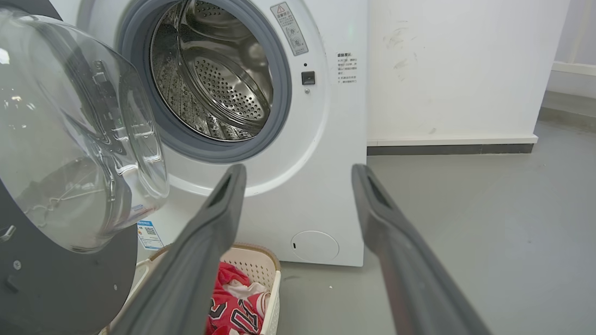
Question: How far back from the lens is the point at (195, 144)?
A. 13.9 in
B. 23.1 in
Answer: B

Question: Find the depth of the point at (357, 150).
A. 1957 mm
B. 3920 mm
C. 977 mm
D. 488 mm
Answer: D

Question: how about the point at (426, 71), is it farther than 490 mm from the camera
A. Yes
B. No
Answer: A

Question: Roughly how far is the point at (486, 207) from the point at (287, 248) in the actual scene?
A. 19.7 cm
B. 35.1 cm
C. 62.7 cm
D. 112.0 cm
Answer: C

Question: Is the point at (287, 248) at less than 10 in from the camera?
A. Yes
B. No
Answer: B

